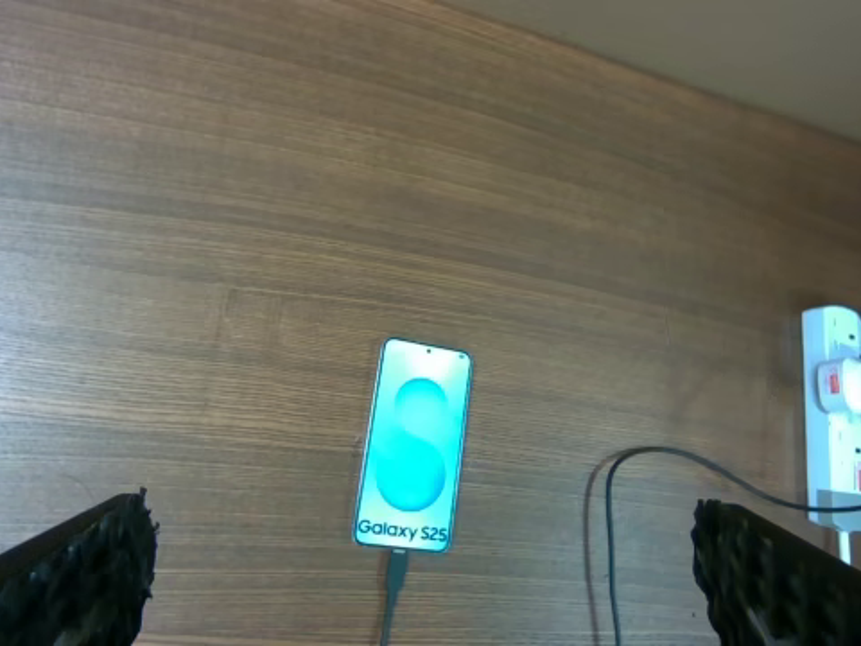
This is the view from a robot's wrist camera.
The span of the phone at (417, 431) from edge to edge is 71 mm.
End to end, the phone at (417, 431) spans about 144 mm.
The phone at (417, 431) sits 423 mm from the camera.
